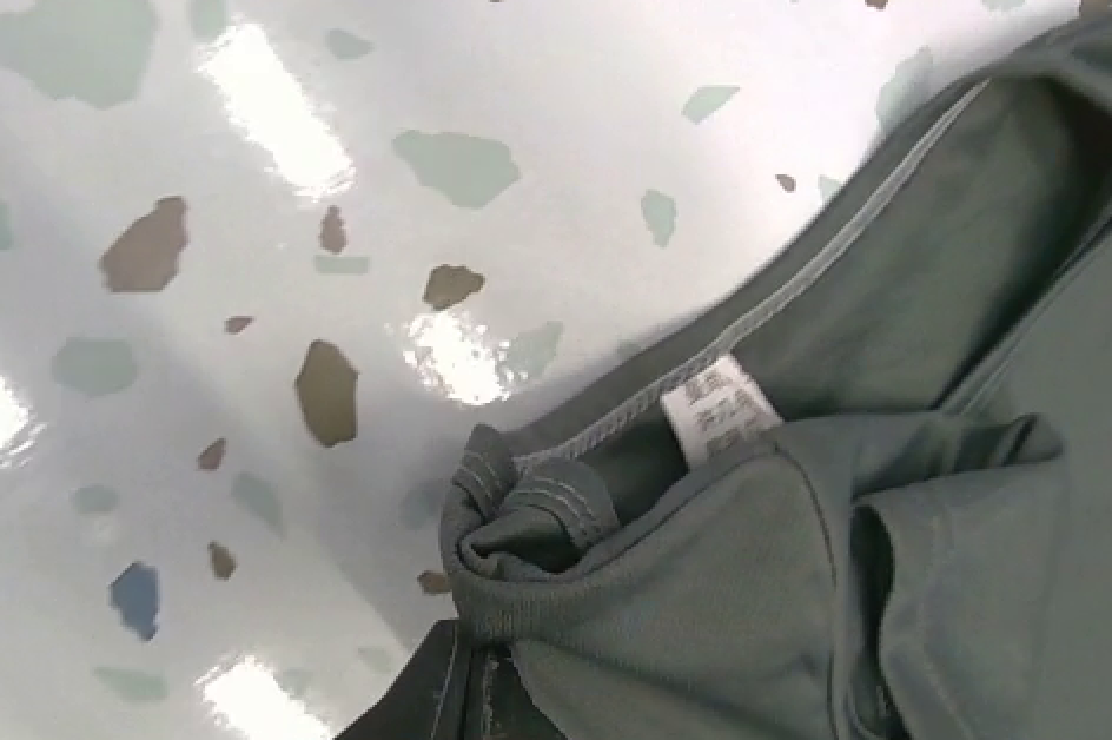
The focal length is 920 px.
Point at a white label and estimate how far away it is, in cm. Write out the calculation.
Position in the image: (715, 411)
Edge pixels: (699, 373), (735, 442)
Size in the image = √((735 - 699)² + (442 - 373)²) = 78 px
Real size ≈ 1.7 cm
Distance from the camera = focal length × real size / size in the image = 920 × 1.7 / 78 = 20.1 cm
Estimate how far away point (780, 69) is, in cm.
19.7
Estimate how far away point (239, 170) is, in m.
0.172
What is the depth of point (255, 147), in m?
0.172
